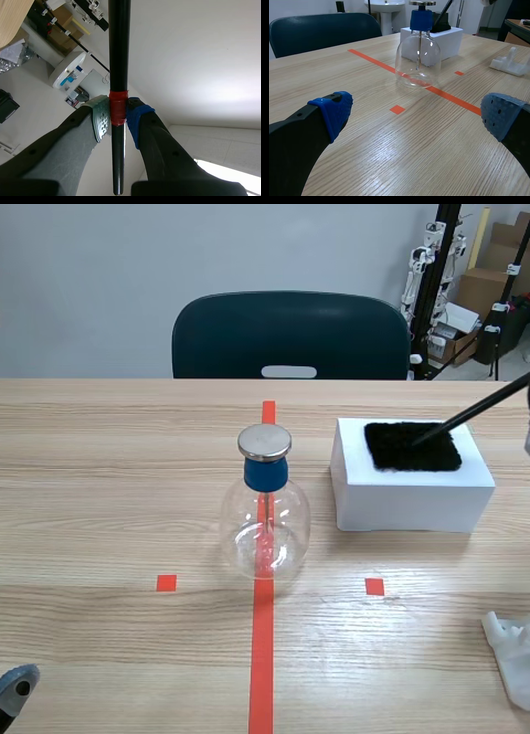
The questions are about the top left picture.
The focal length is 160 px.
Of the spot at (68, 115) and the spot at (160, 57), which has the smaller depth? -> spot at (160, 57)
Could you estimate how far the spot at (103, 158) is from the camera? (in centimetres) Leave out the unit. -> 236
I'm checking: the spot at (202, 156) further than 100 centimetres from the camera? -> yep
